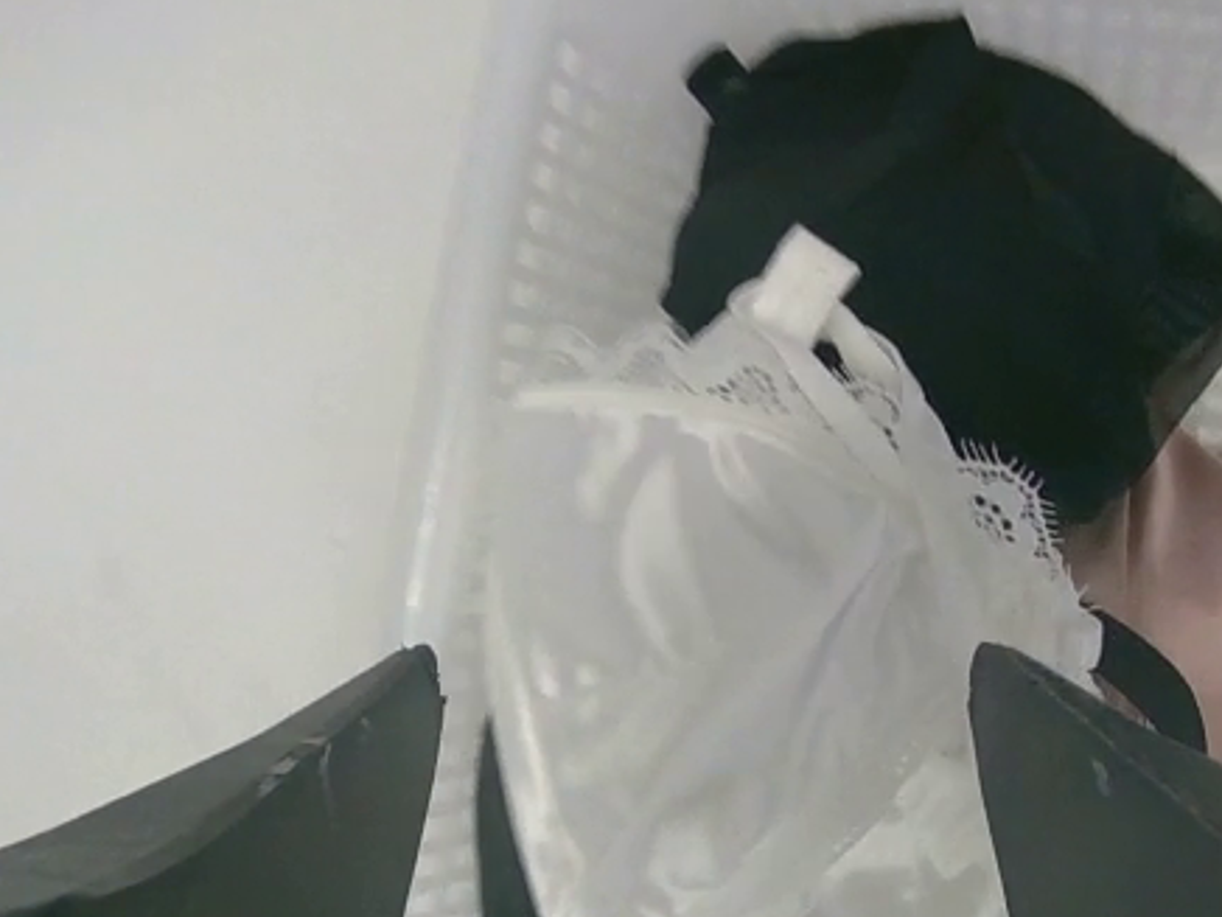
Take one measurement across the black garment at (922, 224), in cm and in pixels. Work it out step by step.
Real size ≈ 15.6 cm
Opposite edges: (713, 118), (1213, 372)
Size in the image = √((1213 − 713)² + (372 − 118)²) = 561 px
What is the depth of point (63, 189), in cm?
45.5
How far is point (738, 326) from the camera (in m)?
0.235
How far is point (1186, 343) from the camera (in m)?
0.259
